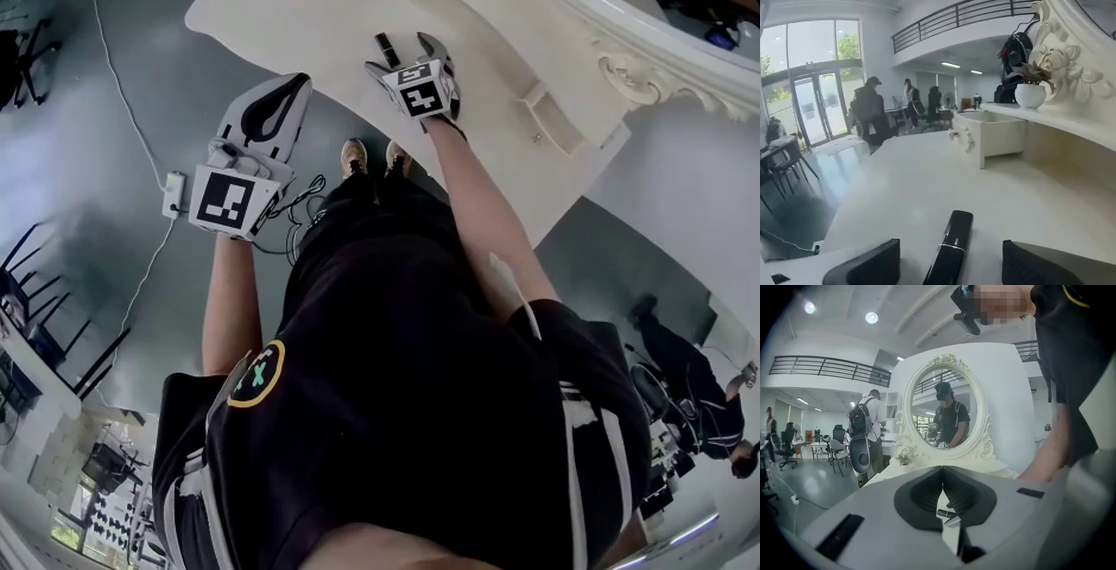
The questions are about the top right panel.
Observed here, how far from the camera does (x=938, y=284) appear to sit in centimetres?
6.0

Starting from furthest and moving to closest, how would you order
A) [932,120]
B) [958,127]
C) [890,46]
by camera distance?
[890,46], [932,120], [958,127]

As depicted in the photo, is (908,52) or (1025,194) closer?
(1025,194)

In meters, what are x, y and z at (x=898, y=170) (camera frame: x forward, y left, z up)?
(0.254, 0.073, -0.049)

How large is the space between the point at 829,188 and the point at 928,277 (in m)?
2.26

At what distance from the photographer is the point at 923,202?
15.8 centimetres

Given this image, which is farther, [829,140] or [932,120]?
[829,140]

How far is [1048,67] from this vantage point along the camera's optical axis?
228 millimetres

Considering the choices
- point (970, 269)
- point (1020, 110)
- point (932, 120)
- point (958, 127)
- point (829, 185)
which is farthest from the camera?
point (932, 120)

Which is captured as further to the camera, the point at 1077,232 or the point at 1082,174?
the point at 1082,174

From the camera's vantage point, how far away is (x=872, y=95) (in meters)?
1.88

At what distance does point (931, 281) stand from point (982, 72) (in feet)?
17.89

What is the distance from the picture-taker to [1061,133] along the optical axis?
208 millimetres

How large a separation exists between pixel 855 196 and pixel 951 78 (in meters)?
5.55

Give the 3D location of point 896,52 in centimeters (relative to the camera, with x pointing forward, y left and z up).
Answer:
(487.5, 155.1, 329.5)

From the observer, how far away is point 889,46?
15.676 feet

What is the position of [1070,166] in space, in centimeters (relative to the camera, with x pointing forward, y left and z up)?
(18.9, -24.2, -3.4)

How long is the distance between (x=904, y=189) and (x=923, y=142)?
222 mm

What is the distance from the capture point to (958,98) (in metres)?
5.25

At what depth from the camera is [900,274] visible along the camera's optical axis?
0.08 meters

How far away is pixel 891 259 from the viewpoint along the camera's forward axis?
66 mm

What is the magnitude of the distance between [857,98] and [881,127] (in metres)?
0.52

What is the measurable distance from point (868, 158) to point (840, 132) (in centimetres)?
510.0
